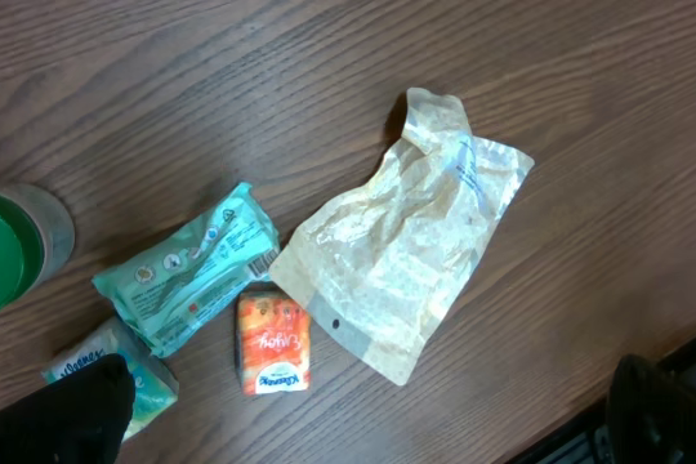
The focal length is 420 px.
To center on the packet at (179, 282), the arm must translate left.
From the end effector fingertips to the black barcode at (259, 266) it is 8.4 in.
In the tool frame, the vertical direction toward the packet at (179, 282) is down.
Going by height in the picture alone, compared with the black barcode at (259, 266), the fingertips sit lower.
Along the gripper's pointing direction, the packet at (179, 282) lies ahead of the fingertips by 6.6 in.
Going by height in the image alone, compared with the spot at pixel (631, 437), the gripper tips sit higher.
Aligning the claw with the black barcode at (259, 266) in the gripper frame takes 2.4 in to the left and 3.2 in down.
